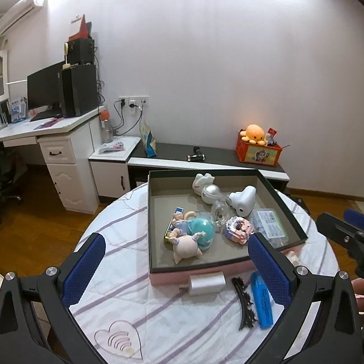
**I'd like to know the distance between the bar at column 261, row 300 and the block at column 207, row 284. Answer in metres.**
Around 0.098 m

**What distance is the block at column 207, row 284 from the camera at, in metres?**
Around 0.205 m

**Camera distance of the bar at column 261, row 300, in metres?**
Around 0.199 m

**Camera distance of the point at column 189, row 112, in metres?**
Around 1.246 m

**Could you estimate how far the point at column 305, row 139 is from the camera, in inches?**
Around 50.0 in

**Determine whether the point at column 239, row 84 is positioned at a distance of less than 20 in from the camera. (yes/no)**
No

